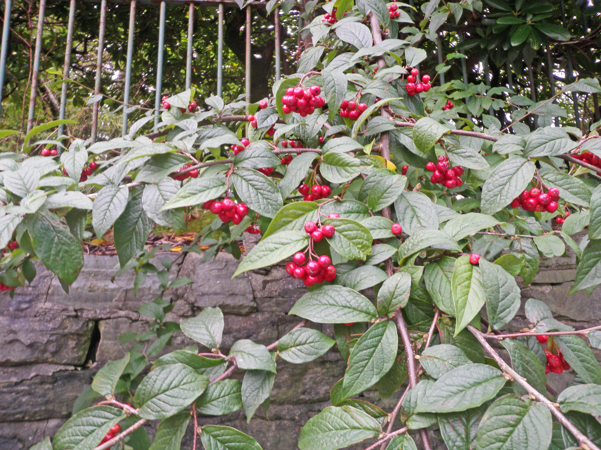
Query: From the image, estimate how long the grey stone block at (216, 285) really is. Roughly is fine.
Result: 19 centimetres
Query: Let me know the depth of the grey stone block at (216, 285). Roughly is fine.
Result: 100 centimetres
